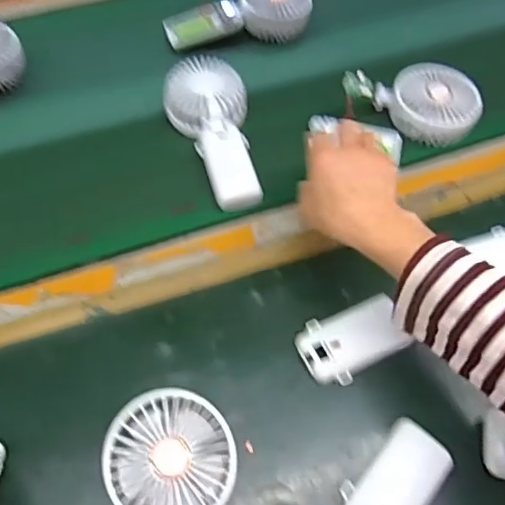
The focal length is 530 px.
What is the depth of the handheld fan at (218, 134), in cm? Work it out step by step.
Edge pixels: (198, 55), (224, 212)
Physical size ≈ 16.6 cm
Apparent size = √((224 - 198)² + (212 - 55)²) = 159 px
Distance from the camera = focal length · physical size / apparent size = 530 · 16.6 / 159 = 55.3 cm
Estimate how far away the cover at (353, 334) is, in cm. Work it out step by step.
Edge pixels: (297, 352), (393, 303)
Physical size ≈ 9.0 cm
Apparent size = √((393 - 297)² + (352 - 303)²) = 108 px
Distance from the camera = focal length · physical size / apparent size = 530 · 9.0 / 108 = 44.2 cm
